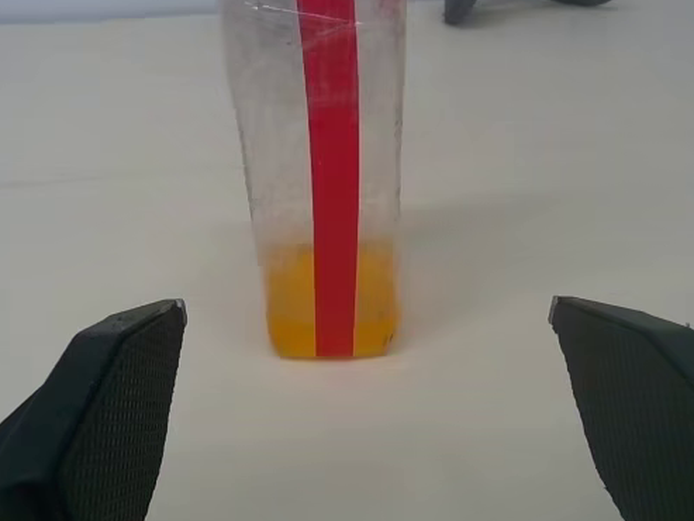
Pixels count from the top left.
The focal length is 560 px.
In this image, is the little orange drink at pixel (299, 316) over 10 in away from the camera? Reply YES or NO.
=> NO.
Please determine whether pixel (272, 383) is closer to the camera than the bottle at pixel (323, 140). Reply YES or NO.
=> NO.
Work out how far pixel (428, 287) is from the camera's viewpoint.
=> Approx. 211 mm.
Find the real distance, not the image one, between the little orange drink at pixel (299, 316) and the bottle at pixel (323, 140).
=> Approx. 57 mm.
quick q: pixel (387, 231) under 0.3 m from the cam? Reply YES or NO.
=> YES.
